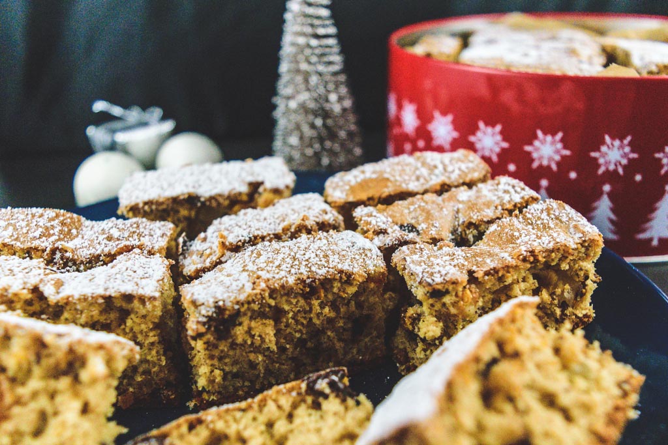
**What is the longest measurement of the white ornament ball at (102, 176)?**
About 1.5 in, I think.

**What is the distance between the camera and the white ornament ball at (102, 176)?**
That's 16.6 in.

